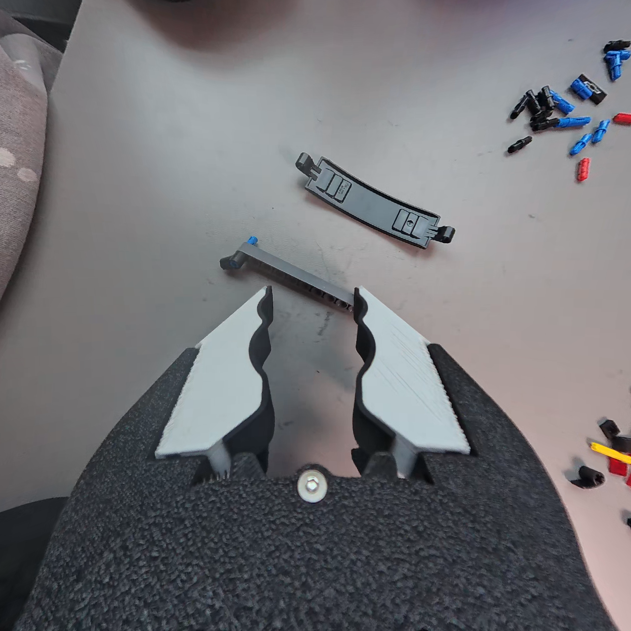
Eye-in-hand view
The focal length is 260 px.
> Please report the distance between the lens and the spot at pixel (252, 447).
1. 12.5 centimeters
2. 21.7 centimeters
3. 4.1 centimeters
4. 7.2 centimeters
4
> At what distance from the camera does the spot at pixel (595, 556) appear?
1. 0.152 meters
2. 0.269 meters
1
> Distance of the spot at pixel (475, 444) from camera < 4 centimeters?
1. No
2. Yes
1
